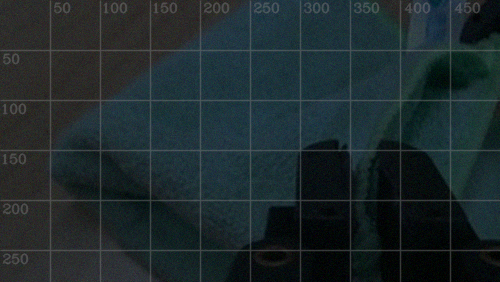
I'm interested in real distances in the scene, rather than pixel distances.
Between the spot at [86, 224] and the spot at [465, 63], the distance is 12.5 cm.
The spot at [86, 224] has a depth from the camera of 16.2 cm.
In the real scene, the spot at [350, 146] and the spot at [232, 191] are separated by 3.1 cm, point to point.
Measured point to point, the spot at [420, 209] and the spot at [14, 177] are 13.9 cm apart.
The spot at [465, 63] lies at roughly 13.1 cm from the camera.
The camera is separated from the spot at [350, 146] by 12.0 cm.
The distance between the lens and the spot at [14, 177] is 17.1 cm.
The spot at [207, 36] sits 17.2 cm from the camera.
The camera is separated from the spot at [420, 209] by 7.9 cm.
